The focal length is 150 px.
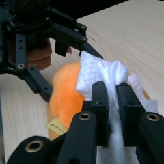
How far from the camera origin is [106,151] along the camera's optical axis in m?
0.08

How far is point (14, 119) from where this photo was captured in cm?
26.8

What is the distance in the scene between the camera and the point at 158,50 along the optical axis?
12.58 inches

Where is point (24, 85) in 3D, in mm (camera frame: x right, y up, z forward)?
(-122, -7, 333)

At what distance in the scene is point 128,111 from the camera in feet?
0.24

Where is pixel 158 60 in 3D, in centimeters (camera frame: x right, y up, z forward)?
(15.9, 4.5, 29.4)

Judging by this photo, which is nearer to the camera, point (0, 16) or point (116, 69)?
point (116, 69)

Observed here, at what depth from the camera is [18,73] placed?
15.7cm

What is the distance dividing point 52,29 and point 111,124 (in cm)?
15.7

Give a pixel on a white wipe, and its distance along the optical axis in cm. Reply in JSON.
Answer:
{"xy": [104, 73], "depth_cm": 11.2}

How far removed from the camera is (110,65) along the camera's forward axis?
119 mm

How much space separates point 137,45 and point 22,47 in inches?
10.89

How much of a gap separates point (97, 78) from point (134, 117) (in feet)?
0.16

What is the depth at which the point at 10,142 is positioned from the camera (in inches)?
9.27

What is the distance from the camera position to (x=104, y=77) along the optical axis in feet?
0.36

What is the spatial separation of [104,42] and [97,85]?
1.055 feet

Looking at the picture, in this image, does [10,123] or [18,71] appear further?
[10,123]

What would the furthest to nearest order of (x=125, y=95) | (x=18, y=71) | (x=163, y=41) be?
(x=163, y=41), (x=18, y=71), (x=125, y=95)
